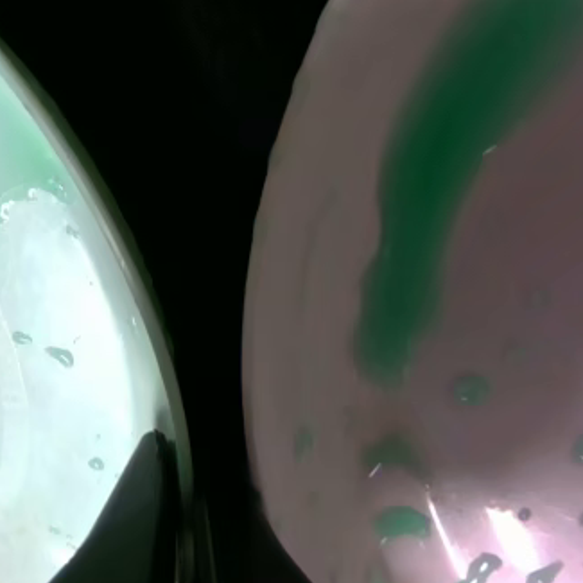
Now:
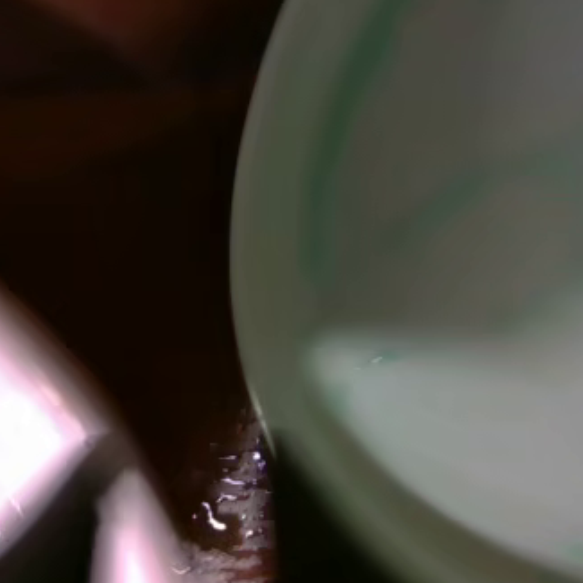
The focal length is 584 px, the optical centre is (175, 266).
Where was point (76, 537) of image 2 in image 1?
on the gripper
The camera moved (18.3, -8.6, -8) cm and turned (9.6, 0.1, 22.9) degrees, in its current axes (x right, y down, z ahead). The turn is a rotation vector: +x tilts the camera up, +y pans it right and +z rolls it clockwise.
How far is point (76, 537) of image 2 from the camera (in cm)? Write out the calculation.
In image 1: it moves with the camera, so can't triangulate
Depth by eye ~ 6.2 cm
